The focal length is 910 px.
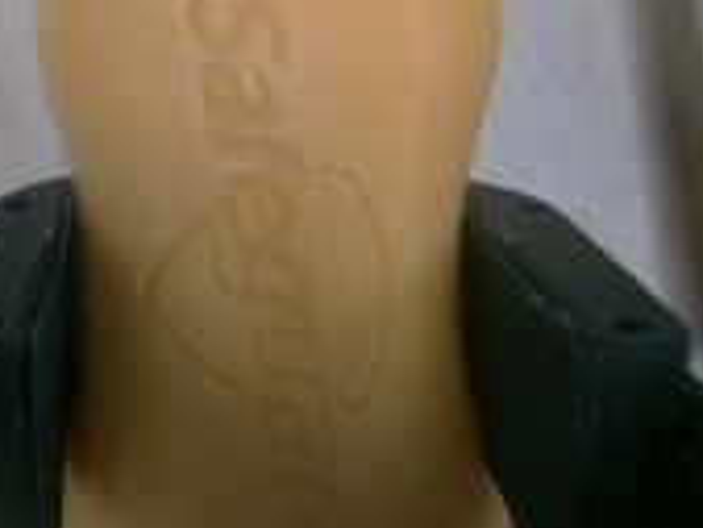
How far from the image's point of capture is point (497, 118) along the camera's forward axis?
0.167 m

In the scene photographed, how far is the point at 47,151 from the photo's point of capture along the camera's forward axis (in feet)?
0.517

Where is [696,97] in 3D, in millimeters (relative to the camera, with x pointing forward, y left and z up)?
(170, -59, 30)

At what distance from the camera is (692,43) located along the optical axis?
0.554ft

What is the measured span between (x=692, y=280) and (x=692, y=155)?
0.073 ft

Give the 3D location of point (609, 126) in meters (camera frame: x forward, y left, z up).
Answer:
(0.169, -0.044, 0.025)

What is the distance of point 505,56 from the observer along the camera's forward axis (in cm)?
16.5

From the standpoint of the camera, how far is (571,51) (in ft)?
0.546

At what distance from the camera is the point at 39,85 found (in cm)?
15.6

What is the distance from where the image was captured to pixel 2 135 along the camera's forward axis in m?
0.156

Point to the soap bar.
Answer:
(272, 239)

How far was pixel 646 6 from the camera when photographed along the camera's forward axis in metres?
0.167
